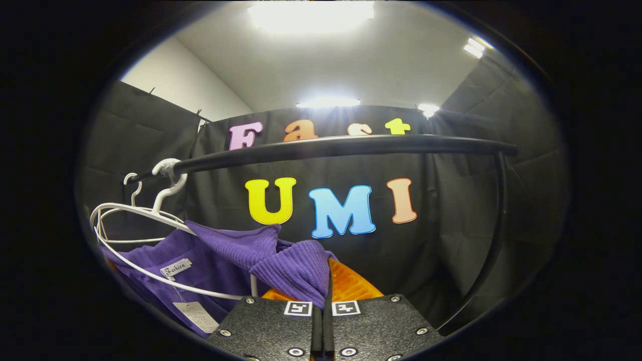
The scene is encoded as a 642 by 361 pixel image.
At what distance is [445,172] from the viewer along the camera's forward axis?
756 millimetres

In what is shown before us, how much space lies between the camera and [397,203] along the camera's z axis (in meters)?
0.851

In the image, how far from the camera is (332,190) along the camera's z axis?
0.893 meters

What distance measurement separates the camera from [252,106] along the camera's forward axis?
8.270ft

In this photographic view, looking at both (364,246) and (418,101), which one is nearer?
(364,246)

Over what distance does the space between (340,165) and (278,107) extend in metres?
2.591

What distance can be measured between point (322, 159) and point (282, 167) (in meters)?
0.250

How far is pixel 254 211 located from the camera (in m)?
0.860

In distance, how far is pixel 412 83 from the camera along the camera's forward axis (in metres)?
1.851

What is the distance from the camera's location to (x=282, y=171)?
3.051 ft

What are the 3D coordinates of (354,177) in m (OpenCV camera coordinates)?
(0.184, -0.047, 0.910)

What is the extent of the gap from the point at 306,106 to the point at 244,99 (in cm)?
204.3

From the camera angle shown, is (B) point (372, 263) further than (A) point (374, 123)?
No

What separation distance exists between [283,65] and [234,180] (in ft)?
6.604

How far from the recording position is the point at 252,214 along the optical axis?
854 mm

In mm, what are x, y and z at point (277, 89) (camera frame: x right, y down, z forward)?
(-760, -1806, 2206)

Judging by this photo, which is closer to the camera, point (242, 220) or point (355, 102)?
point (242, 220)

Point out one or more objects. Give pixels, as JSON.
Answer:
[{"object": "neck label", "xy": [175, 267]}, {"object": "paper tag", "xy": [197, 316]}, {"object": "sweater", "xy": [215, 256]}]
